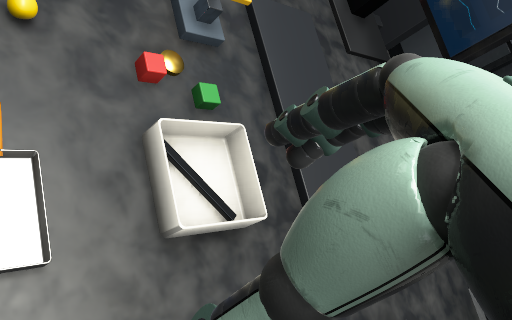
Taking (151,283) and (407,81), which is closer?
(407,81)

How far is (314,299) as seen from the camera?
86 millimetres

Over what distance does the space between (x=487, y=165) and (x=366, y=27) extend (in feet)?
3.328

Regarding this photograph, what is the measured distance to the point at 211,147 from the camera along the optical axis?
586 millimetres

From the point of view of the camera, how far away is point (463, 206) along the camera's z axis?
67mm

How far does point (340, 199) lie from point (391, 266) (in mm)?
15

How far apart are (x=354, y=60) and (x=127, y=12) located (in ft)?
1.711

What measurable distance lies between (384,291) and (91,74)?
49.8cm

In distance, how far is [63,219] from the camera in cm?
43.3

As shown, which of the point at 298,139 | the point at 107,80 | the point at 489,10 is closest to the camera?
the point at 298,139

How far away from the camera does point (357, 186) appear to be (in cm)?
7.9

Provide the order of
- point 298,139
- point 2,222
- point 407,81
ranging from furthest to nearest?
point 2,222 → point 298,139 → point 407,81

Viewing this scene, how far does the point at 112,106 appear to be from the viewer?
20.30 inches

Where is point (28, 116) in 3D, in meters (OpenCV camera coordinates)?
(-0.232, -0.044, 0.448)

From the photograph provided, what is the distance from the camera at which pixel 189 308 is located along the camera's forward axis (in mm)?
484

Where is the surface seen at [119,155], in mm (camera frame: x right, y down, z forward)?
(-155, -5, 498)

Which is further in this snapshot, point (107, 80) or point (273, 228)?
point (273, 228)

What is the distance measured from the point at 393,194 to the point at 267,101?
0.635 m

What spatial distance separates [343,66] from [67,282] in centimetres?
67.6

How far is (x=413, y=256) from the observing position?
76 mm

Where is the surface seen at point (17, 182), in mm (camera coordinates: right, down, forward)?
(-226, 21, 416)

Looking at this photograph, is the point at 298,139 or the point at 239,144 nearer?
the point at 298,139

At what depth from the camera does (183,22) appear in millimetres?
618
